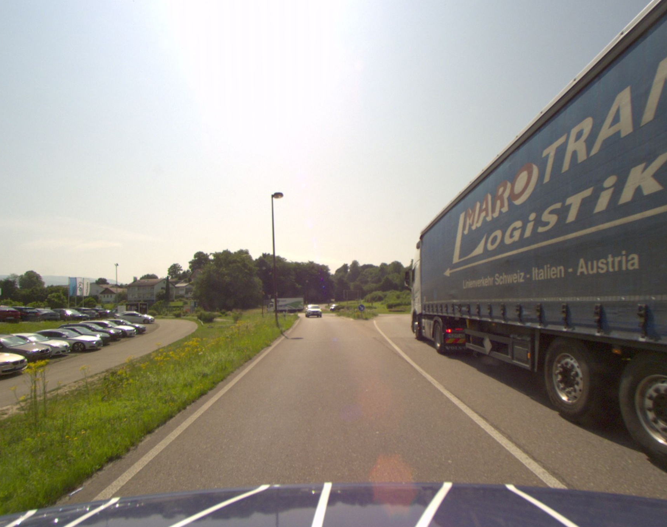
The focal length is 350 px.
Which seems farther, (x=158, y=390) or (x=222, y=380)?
(x=222, y=380)

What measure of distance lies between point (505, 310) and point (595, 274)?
212 centimetres

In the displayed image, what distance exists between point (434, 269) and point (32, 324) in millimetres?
34378

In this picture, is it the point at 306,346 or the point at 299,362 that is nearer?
the point at 299,362

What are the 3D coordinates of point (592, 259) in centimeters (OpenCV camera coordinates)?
(269, -2, 376)

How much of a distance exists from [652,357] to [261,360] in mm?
8865

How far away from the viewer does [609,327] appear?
11.3 feet

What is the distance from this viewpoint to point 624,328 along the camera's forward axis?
327cm

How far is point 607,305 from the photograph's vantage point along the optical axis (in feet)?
11.4

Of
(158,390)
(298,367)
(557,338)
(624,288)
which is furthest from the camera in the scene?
(298,367)

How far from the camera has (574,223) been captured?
4.07 meters

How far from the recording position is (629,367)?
3.24 meters

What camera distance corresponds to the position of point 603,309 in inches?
139

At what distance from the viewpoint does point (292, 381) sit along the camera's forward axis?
7.38 meters

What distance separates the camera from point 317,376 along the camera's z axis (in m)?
7.69

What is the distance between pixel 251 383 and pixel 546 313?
18.4ft

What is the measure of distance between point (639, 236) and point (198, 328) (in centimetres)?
4061

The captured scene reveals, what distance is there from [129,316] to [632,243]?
51.0 m

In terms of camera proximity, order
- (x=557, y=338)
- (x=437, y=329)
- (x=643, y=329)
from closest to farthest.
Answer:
(x=643, y=329), (x=557, y=338), (x=437, y=329)

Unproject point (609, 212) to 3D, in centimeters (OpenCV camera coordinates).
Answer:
(268, -47, 357)

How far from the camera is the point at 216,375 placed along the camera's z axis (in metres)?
7.47

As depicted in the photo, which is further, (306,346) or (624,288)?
(306,346)

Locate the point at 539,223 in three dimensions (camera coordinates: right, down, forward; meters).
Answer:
(2.72, -0.50, 4.82)
